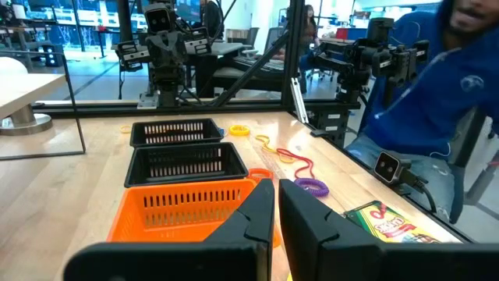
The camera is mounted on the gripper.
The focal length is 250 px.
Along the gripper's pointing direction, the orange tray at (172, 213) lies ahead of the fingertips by 6.4 in.
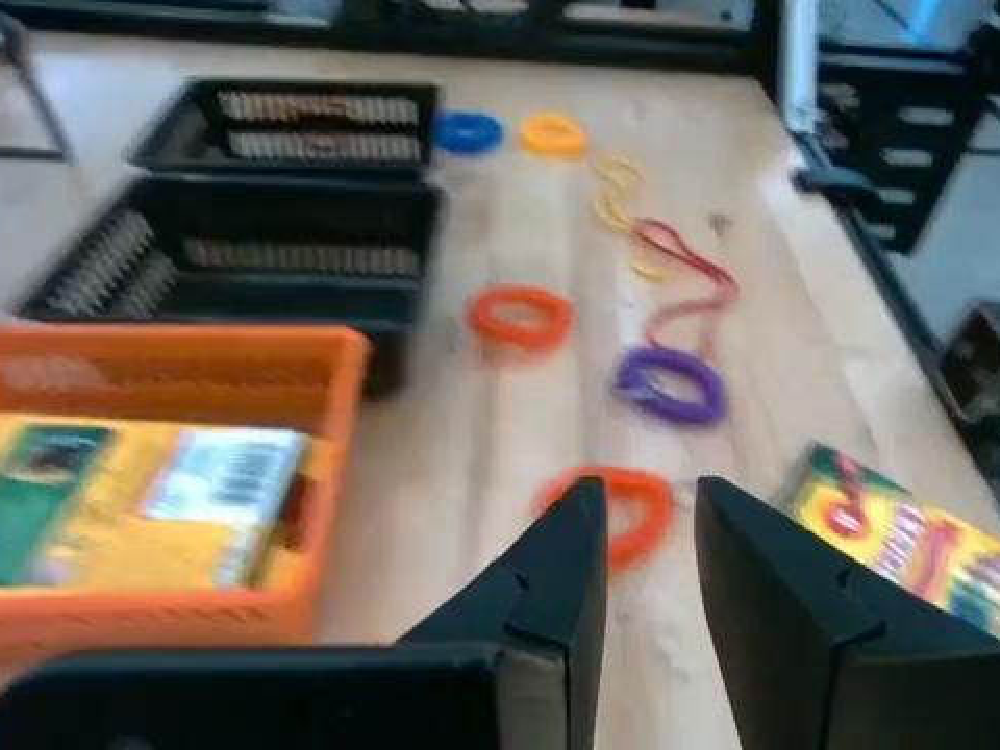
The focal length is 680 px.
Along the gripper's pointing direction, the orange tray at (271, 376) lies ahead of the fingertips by 5.7 in.
